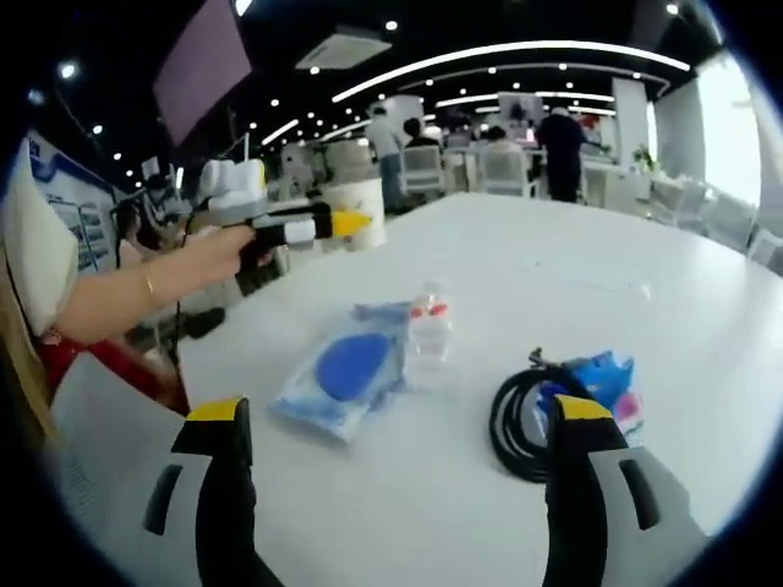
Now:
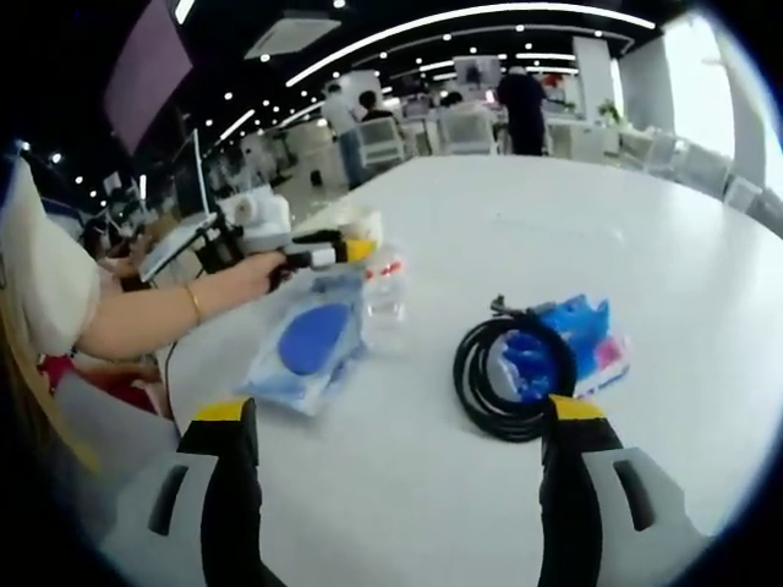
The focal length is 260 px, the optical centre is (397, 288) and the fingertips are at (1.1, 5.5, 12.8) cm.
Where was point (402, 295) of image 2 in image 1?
[447, 339]
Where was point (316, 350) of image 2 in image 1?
[355, 377]
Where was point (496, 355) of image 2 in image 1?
[530, 403]
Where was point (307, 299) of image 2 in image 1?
[348, 325]
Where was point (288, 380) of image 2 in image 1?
[325, 404]
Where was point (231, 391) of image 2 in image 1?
[264, 405]
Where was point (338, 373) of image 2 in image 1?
[377, 404]
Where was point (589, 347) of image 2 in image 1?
[610, 401]
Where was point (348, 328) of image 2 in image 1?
[388, 359]
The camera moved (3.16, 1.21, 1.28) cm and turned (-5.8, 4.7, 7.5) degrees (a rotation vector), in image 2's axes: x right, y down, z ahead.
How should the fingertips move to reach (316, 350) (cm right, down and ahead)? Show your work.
Same point in image 1: (355, 377)
Lens distortion: too large to triangulate
Depth by eye ≈ 26.8 cm
Right of the camera ≈ -8.8 cm
Down from the camera ≈ 6.8 cm
Offset = (right, down, depth) - fingertips = (-8.8, 6.8, 26.8) - (1.1, 5.5, 12.8) = (-9.9, 1.3, 14.0) cm
Would closing now pinch that exact spot? no
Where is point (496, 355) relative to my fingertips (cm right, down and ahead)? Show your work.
Same point in image 1: (530, 403)
Lens distortion: too large to triangulate
Depth by eye ≈ 19.5 cm
Right of the camera ≈ 8.0 cm
Down from the camera ≈ 5.4 cm
Offset = (right, down, depth) - fingertips = (8.0, 5.4, 19.5) - (1.1, 5.5, 12.8) = (6.9, -0.1, 6.7) cm
Would closing now pinch that exact spot? no
